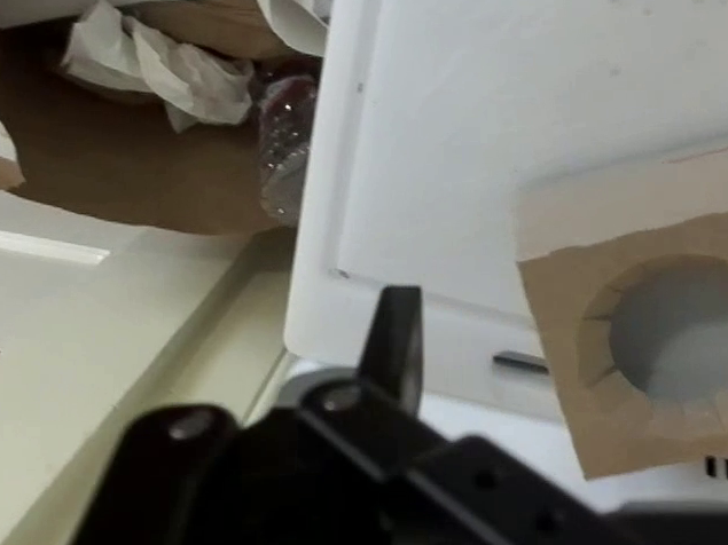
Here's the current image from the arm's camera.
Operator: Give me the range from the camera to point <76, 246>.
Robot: about 0.956 m
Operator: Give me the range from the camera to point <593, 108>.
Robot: about 0.353 m
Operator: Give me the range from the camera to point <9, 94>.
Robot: about 0.576 m
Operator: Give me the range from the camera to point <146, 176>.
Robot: about 0.646 m
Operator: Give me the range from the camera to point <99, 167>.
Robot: about 0.631 m
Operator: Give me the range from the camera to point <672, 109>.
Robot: about 0.346 m
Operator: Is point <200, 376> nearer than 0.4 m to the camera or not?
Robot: no
